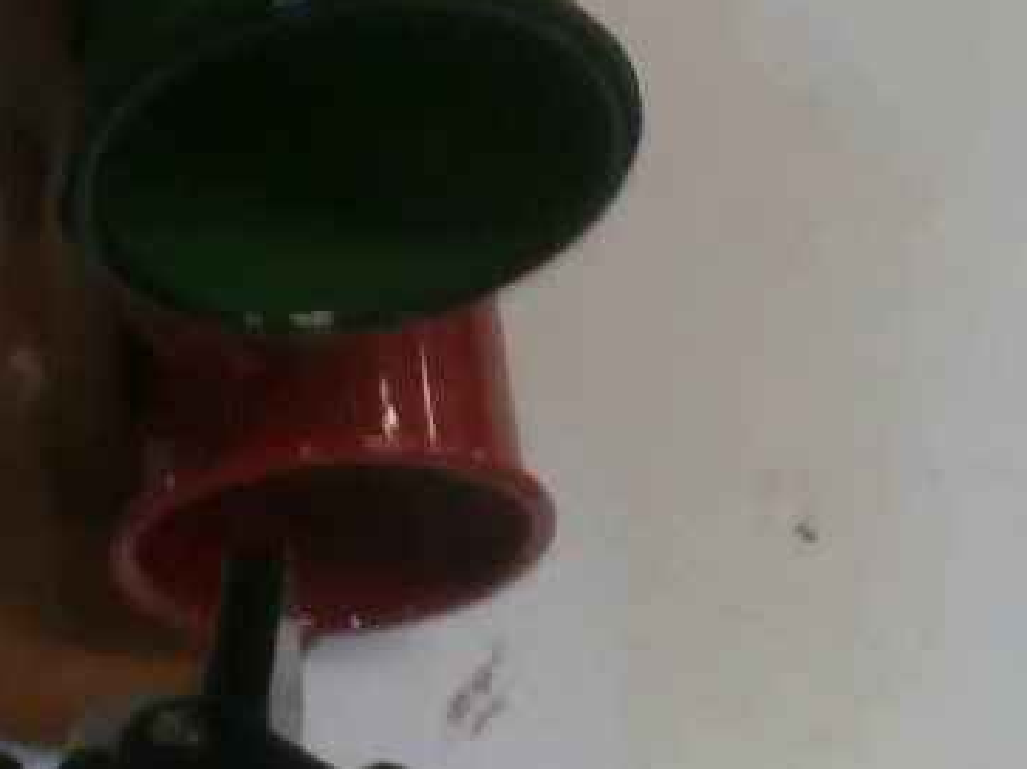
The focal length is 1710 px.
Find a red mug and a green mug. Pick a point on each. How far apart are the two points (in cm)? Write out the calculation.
Red mug: at (360, 450), depth ≈ 32.6 cm
Green mug: at (360, 111), depth ≈ 30.5 cm
Difference across the image ≈ 6.3 cm
Depth difference = 32.6 − 30.5 = 2.1 cm
Total distance = √(difference across the image² + depth difference²) = √(6.3² + 2.1²) = 6.6 cm
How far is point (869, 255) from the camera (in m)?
0.505
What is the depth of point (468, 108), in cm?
29.5
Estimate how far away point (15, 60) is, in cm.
27.4
